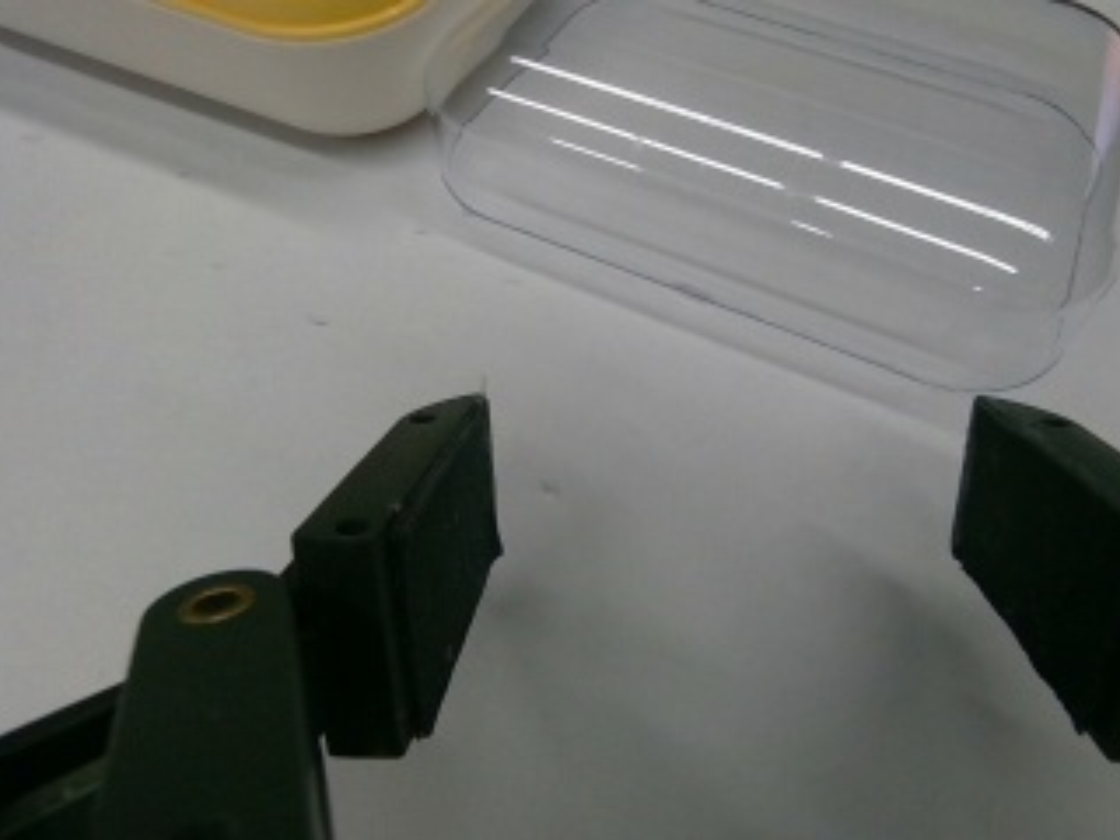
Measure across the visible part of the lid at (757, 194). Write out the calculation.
Physical size ≈ 14.0 cm
Endpoints: (456, 194), (1118, 194)
Size in pixels = 1118 - 456 = 662 px
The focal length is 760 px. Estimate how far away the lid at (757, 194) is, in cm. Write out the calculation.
Distance from the camera = focal length · physical size / size in pixels = 760 · 14.0 / 662 = 16.1 cm
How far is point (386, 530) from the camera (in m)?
0.065
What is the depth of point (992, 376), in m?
0.134
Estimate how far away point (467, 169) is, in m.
0.158
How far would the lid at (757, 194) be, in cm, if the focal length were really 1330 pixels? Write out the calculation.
Distance from the camera = focal length · physical size / size in pixels = 1330 · 14.0 / 662 = 28.1 cm
